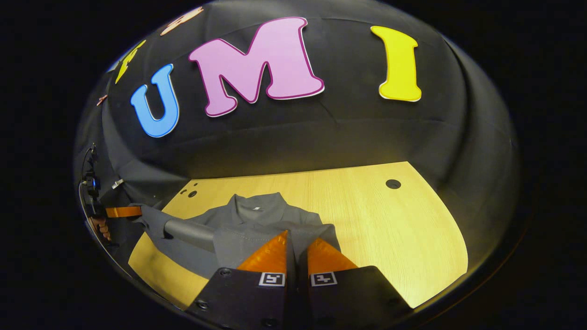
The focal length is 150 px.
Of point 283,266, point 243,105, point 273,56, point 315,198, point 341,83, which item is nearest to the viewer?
point 283,266

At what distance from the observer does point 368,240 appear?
26.0cm

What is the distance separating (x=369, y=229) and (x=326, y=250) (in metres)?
0.261

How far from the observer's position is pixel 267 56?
0.926 feet

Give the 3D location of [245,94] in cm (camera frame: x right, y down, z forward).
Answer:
(-13.0, -21.9, 35.6)

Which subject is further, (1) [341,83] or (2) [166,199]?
(2) [166,199]

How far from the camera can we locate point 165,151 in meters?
0.504

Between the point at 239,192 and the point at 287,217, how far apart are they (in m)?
0.246

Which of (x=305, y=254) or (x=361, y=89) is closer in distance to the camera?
(x=305, y=254)

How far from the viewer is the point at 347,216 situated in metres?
0.342

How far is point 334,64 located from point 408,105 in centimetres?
27.0

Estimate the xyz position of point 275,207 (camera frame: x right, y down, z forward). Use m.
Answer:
(-0.053, 0.142, 0.428)

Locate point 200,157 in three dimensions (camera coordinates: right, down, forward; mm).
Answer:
(-382, -39, 533)

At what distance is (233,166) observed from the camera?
1.866 ft

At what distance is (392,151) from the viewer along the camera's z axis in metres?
0.465

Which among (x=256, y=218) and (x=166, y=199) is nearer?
(x=256, y=218)

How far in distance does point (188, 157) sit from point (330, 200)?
1.955ft

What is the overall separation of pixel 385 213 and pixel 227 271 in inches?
15.03

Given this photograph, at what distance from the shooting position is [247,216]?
1.367 ft

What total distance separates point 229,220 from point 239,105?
0.390 metres

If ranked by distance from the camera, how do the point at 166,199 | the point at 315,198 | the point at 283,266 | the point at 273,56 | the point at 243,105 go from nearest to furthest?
1. the point at 283,266
2. the point at 273,56
3. the point at 243,105
4. the point at 315,198
5. the point at 166,199

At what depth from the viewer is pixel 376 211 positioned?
0.330m

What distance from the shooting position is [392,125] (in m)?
0.394
